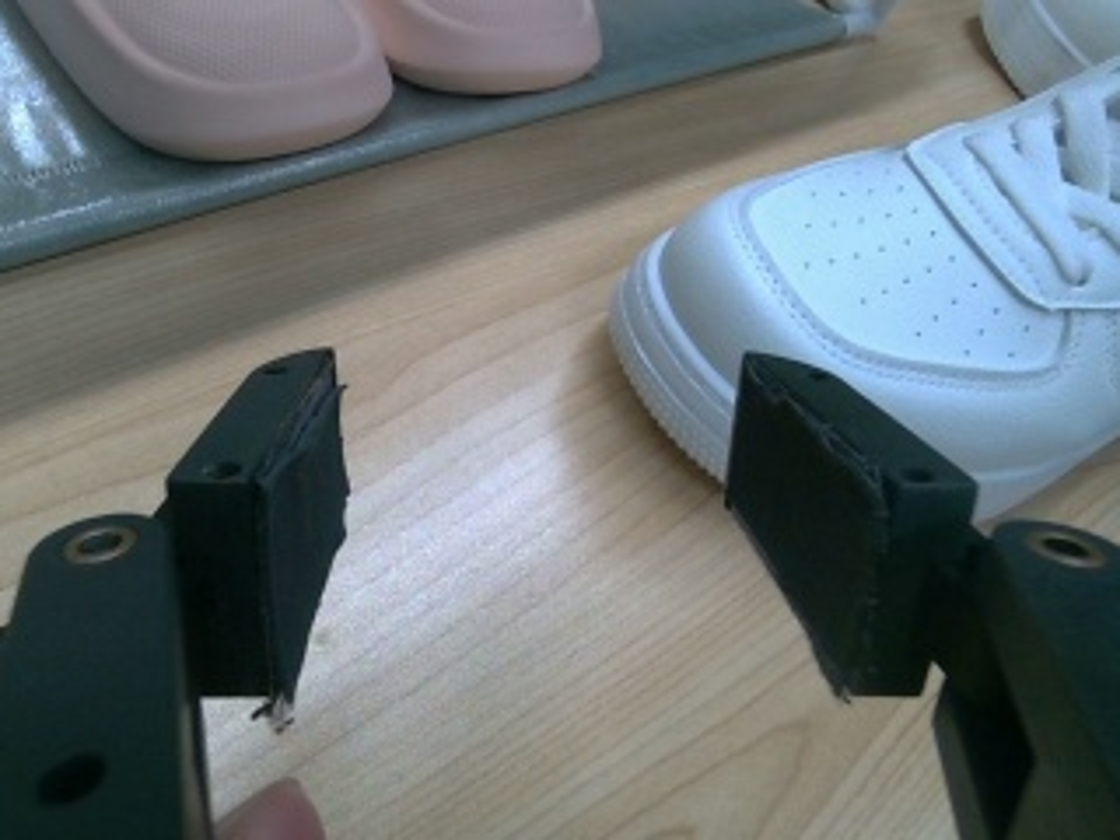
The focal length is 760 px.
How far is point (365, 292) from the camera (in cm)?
21.5
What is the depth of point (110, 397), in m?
0.179
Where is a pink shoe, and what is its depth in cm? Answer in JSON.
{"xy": [467, 43], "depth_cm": 24.3}
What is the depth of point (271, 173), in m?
0.220
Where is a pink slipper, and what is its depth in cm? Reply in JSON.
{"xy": [229, 78], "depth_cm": 20.1}
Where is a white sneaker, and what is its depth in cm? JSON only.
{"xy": [988, 267], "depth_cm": 18.4}
